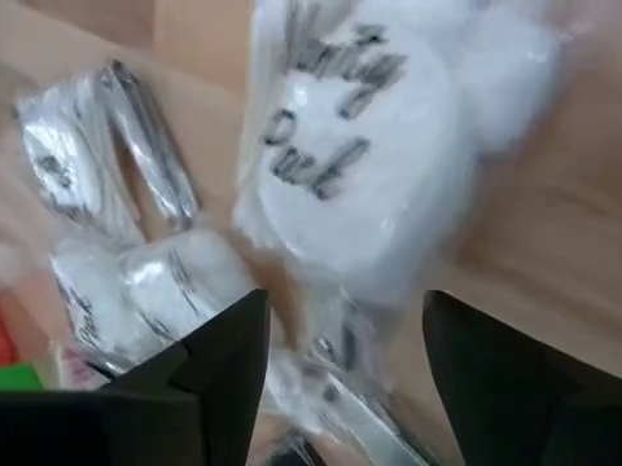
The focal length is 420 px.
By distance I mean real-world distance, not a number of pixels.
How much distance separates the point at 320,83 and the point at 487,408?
77 millimetres

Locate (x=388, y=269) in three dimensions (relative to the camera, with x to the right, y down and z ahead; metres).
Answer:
(0.017, 0.008, 0.092)

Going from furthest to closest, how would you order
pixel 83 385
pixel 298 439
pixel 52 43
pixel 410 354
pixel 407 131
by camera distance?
1. pixel 83 385
2. pixel 52 43
3. pixel 298 439
4. pixel 410 354
5. pixel 407 131

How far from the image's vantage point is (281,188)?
10.9 cm

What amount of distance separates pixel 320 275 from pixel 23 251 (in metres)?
0.361

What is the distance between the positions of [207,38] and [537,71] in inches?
4.77

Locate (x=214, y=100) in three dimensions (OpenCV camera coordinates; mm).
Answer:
(-37, -51, 162)

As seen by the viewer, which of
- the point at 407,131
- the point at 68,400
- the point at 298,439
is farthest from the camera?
the point at 298,439

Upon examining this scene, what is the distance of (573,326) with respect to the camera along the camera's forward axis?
98mm

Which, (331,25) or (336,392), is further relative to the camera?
(336,392)

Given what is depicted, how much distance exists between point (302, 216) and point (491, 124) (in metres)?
0.047

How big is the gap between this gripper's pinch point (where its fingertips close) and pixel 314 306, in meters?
0.025

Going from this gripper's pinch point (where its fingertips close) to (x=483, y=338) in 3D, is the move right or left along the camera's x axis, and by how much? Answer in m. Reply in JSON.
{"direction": "right", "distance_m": 0.022}

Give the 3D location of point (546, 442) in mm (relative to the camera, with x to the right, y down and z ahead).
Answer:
(33, 30, 60)

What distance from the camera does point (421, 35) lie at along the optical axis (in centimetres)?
8.4

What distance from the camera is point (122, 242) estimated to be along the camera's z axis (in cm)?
21.4

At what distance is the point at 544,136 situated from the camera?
3.69 inches

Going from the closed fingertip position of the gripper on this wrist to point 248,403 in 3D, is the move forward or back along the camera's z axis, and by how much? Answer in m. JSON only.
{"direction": "back", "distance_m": 0.026}

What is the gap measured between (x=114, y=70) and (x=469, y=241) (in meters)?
0.163

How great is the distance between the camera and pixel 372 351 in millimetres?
134

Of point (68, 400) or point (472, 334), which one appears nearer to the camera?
point (68, 400)

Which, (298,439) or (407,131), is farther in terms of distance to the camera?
(298,439)

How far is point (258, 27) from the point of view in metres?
0.120

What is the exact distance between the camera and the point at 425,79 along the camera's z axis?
84 millimetres

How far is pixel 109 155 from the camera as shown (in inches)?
7.94

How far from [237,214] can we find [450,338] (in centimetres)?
8.3

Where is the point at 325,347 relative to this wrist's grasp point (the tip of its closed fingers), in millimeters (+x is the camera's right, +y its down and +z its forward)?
(-5, 17, 22)
